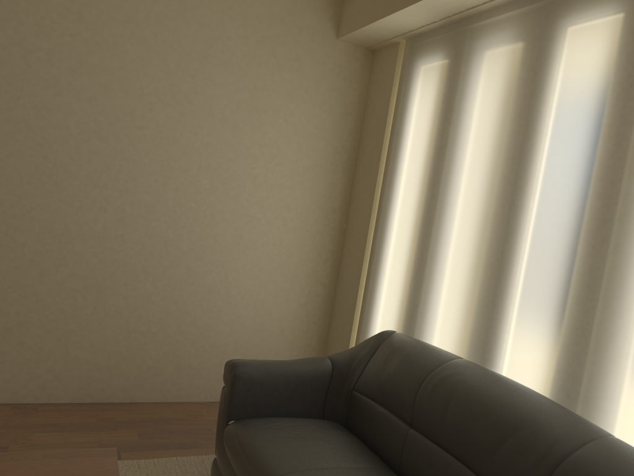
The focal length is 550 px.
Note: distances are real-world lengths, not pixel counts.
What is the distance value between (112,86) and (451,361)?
8.13 ft

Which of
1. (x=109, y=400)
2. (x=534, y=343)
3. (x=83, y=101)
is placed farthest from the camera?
(x=109, y=400)

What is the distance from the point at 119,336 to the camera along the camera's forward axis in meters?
3.49

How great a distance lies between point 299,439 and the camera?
2.37 metres

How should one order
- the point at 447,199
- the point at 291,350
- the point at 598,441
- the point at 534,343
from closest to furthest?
1. the point at 598,441
2. the point at 534,343
3. the point at 447,199
4. the point at 291,350

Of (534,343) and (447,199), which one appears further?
(447,199)

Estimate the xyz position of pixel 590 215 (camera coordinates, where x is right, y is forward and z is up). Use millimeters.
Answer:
(1054, 2118, 85)

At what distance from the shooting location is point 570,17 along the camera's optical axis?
232 cm

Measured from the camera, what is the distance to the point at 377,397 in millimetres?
2544

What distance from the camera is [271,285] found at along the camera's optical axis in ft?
12.6

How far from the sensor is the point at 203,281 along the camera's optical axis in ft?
12.0

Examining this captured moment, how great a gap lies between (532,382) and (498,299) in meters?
0.40

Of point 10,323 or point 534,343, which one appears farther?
point 10,323

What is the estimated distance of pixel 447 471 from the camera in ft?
6.66

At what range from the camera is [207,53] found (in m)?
3.47

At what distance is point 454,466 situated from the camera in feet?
6.61

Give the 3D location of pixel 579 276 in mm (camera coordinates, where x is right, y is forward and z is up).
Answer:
(1019, 2129, -148)

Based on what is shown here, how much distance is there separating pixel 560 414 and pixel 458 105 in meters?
1.70

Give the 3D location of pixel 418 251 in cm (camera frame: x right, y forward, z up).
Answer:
(58, 312, -8)

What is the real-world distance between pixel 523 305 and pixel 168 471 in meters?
1.93

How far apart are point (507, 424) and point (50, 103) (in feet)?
9.51

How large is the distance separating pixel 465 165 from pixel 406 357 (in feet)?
3.41

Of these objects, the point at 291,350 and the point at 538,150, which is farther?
the point at 291,350
